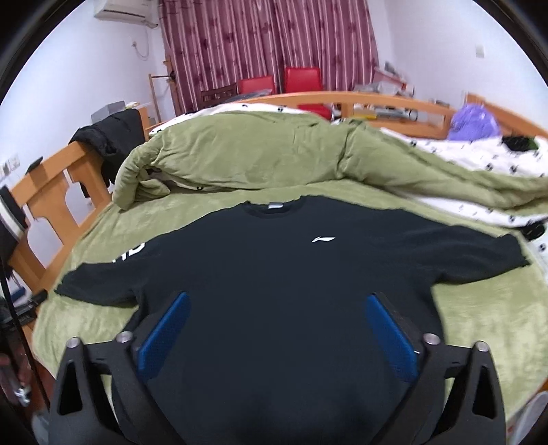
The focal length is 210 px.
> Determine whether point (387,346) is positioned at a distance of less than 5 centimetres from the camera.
No.
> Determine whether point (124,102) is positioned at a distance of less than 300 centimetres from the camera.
Yes.
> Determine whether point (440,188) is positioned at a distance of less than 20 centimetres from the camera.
No.
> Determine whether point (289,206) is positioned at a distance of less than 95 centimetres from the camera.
Yes.
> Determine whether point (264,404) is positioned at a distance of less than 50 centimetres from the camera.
Yes.
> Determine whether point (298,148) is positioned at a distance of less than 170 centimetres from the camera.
Yes.
